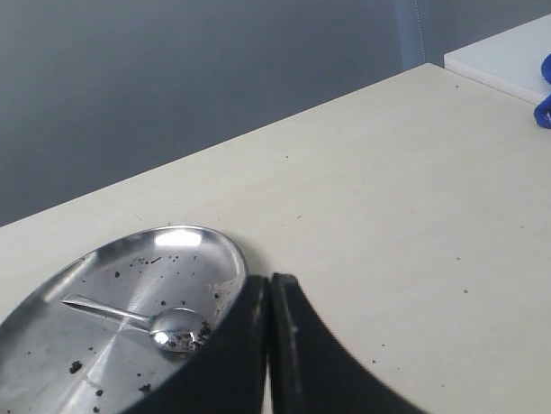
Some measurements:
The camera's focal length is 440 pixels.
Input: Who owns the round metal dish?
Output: Can't tell from the photo.
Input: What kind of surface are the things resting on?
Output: A pale, light-coloured tabletop.
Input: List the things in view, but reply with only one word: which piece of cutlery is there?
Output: Spoon
Input: Which of the two, the surface at (277, 72) or the spoon located at (157, 326), is further from the camera?
Output: The surface at (277, 72) is further.
